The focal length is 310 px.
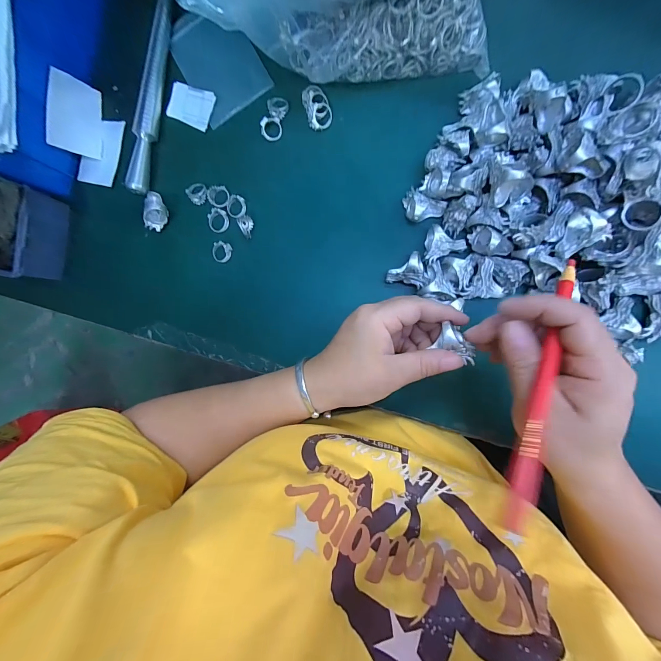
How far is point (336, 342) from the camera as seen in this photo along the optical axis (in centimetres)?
23.0

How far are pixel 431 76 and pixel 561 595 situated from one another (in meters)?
0.407

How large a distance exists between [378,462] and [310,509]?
6.8cm

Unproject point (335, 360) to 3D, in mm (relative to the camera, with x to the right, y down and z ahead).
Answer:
(4, 22, 225)

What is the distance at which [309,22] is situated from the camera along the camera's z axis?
256mm

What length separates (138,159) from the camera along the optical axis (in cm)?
33.0

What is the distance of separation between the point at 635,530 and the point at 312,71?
43.4 cm

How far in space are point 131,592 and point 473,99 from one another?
1.354 feet

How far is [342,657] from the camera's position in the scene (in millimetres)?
118

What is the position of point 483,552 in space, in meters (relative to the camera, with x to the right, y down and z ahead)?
(0.087, 0.126, 0.175)

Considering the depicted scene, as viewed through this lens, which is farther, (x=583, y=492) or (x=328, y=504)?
(x=583, y=492)

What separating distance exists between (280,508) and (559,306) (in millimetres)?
186

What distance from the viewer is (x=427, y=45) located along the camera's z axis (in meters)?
0.272

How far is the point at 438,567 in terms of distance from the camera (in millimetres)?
159

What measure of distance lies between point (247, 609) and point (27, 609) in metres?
0.075

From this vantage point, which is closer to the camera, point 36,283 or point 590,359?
point 590,359

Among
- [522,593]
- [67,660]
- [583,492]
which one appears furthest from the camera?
[583,492]

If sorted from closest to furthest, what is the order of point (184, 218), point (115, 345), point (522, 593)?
point (522, 593) < point (184, 218) < point (115, 345)

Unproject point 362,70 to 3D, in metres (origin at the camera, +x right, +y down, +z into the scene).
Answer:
(0.029, -0.241, 0.286)

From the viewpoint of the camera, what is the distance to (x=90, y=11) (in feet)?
1.036

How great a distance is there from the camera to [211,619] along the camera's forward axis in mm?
114

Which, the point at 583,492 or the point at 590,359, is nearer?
the point at 590,359

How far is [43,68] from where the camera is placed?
299 millimetres
